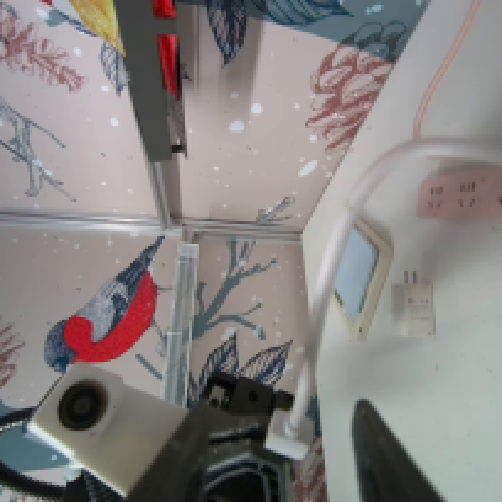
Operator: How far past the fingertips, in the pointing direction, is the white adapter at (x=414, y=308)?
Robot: 222mm
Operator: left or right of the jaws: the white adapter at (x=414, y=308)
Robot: right
